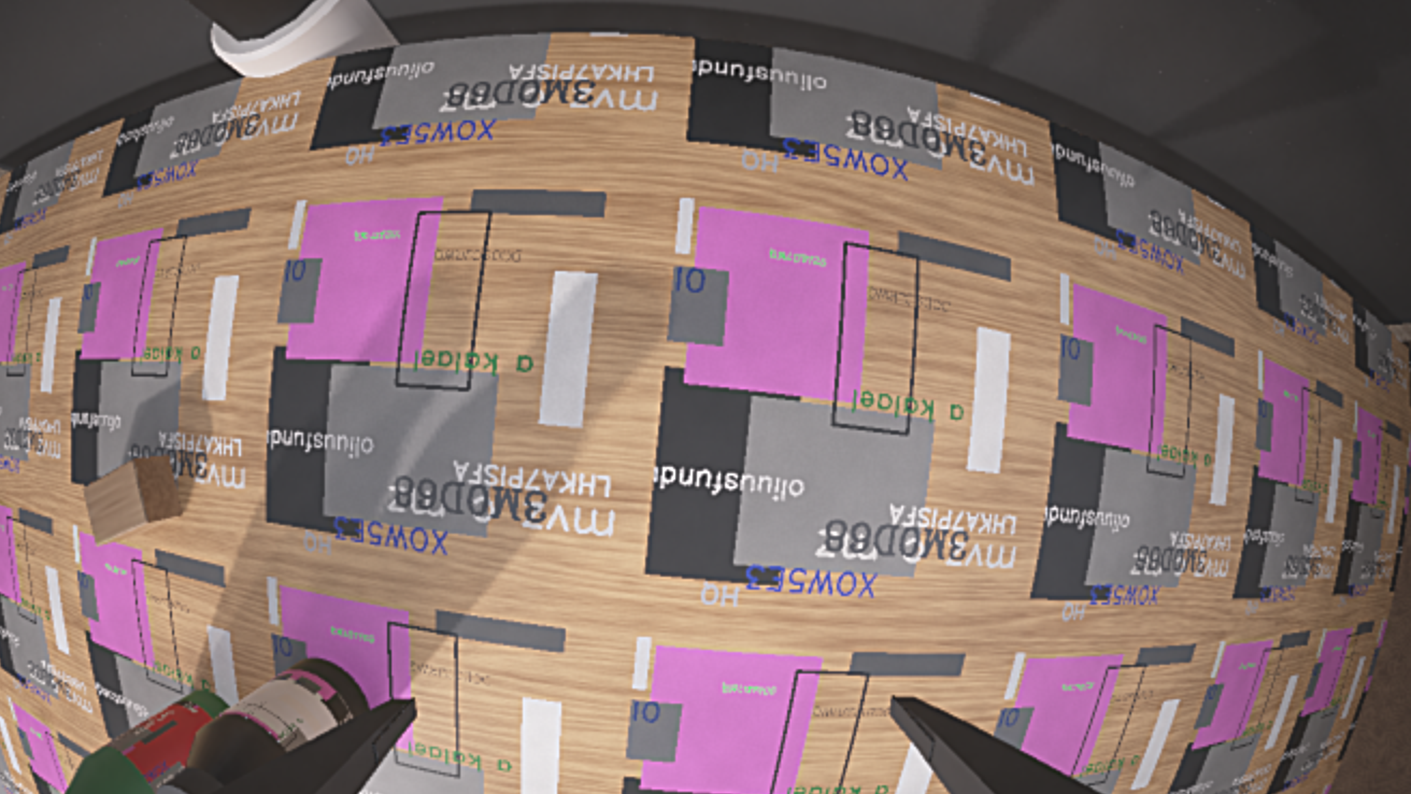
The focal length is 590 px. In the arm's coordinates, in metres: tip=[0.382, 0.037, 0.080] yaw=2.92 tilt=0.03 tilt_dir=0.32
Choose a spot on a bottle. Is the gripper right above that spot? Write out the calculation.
Bottle: pixel (263, 728)
Spot straight below the gripper: (659, 579)
Error right in the picture ≈ -0.135 m
Error up in the picture ≈ -0.044 m
Picture right, in the arm's axes = (cos(yaw), sin(yaw)) = (cos(2.92), sin(2.92)) = (-0.976, 0.220)
Picture up, in the arm's axes = (-sin(yaw), cos(yaw)) = (-0.220, -0.976)
Move = error right * picture right + error up * picture up = -0.135 * (-0.976, 0.220) + (-0.044) * (-0.220, -0.976) = (0.141, 0.013) m
New position = tip + move = (0.382, 0.037) + (0.141, 0.013) = (0.523, 0.050) m
Length of the move = sqrt(0.141^2 + 0.013^2) = 0.142 m
Lined up (within 0.02 m)? 0.142 >= 0.02, so no
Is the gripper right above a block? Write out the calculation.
Block: pixel (132, 500)
Spot straight below the gripper: (659, 579)
Error right in the picture ≈ -0.231 m
Error up in the picture ≈ 0.030 m
Picture right, in the arm's axes = (cos(yaw), sin(yaw)) = (cos(2.92), sin(2.92)) = (-0.976, 0.220)
Picture up, in the arm's axes = (-sin(yaw), cos(yaw)) = (-0.220, -0.976)
Move = error right * picture right + error up * picture up = -0.231 * (-0.976, 0.220) + 0.030 * (-0.220, -0.976) = (0.219, -0.080) m
New position = tip + move = (0.382, 0.037) + (0.219, -0.080) = (0.601, -0.043) m
Length of the move = sqrt(0.219^2 + (-0.080)^2) = 0.233 m
Lined up (within 0.02 m)? 0.233 >= 0.02, so no
